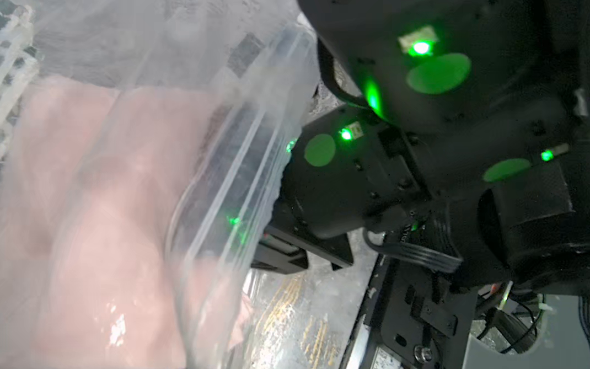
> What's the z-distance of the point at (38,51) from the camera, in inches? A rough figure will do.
It's roughly 10 inches from the lens.
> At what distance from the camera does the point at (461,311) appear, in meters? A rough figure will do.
Looks like 0.34 meters.
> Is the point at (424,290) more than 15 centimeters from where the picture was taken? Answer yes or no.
yes
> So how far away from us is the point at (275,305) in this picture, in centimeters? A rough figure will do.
28 centimeters.
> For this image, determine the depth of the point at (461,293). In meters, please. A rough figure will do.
It's roughly 0.34 meters from the lens.
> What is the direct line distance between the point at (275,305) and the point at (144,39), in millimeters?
That's roughly 238 millimeters.
